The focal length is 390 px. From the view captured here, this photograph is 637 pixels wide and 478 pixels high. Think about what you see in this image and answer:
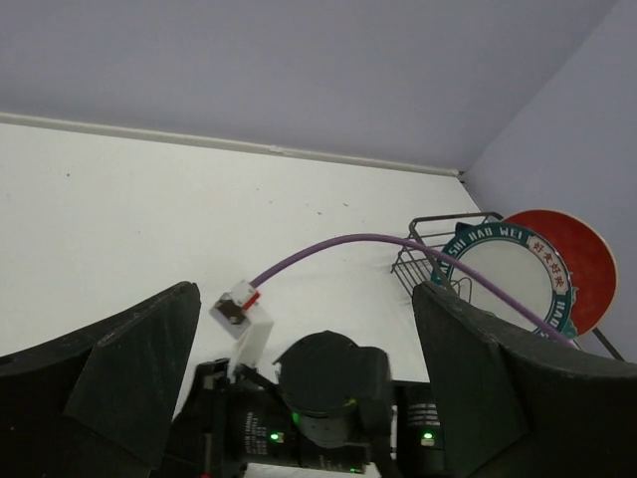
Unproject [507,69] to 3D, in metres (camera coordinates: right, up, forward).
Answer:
(0.384, 0.363, 0.797)

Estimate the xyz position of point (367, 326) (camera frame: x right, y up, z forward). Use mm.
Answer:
(67, -117, 559)

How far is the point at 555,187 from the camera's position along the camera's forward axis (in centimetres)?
85.0

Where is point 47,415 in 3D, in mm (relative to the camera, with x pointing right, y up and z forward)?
(-49, -30, 68)

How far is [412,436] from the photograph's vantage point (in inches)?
10.90

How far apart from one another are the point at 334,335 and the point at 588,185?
781mm

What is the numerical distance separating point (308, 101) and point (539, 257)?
1.504 feet

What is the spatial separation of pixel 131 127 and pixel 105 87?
0.249 feet

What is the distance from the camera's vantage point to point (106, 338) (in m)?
0.090

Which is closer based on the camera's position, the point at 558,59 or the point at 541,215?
the point at 541,215

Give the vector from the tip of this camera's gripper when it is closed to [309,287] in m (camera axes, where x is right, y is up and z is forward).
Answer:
(-0.012, -0.045, 0.411)

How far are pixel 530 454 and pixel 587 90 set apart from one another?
3.144ft

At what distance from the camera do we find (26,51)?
49.1cm

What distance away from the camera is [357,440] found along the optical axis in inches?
10.26

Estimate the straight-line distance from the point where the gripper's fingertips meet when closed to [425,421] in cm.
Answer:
18.8

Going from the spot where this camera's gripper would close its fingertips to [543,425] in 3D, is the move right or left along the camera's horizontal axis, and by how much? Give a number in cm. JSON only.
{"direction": "right", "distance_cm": 4.3}

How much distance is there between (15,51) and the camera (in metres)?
0.487

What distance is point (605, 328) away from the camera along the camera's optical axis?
768 mm

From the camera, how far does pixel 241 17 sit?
54.5 cm

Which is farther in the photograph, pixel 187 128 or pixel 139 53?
pixel 187 128

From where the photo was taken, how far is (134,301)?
0.433 metres

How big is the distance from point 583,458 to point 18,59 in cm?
66.9

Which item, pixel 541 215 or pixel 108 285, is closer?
pixel 108 285

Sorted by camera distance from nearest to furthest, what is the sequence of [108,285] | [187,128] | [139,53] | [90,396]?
[90,396], [108,285], [139,53], [187,128]

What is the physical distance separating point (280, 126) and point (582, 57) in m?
0.649

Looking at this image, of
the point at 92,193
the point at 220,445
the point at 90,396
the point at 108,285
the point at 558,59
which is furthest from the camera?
the point at 558,59

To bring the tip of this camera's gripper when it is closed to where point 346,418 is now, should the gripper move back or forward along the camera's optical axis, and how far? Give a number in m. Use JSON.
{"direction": "forward", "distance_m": 0.087}
